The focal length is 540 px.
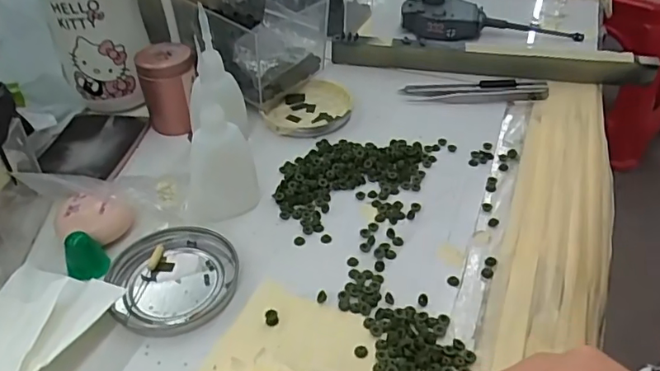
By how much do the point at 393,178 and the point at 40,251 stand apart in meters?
0.245

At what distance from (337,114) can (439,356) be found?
0.802 ft

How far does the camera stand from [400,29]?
0.599m

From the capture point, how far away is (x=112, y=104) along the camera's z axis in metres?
0.475

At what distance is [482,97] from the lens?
1.590ft

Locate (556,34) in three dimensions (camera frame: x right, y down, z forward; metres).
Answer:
(0.242, -0.162, 0.578)

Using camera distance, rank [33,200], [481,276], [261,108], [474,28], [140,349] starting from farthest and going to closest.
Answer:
[474,28]
[261,108]
[33,200]
[481,276]
[140,349]

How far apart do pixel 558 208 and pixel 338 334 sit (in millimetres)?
174

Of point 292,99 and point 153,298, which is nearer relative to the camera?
point 153,298

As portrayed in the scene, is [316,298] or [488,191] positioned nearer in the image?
[316,298]

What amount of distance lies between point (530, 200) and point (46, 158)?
368mm

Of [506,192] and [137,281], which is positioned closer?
[137,281]

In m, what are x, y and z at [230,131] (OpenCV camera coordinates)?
(-0.065, -0.035, 0.354)

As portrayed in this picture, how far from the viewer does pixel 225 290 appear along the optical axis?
12.94 inches

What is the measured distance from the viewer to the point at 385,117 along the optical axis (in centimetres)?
47.0

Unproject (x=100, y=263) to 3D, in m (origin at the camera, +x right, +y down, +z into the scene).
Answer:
(-0.146, 0.050, 0.344)

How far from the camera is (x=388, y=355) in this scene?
29.1 cm

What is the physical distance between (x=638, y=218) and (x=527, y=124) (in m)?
1.126

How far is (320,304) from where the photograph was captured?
321mm

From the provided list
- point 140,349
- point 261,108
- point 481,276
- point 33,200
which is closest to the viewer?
point 140,349

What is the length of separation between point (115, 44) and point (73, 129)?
81mm

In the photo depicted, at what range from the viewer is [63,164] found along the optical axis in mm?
420

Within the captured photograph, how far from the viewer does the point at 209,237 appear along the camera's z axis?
35.8cm
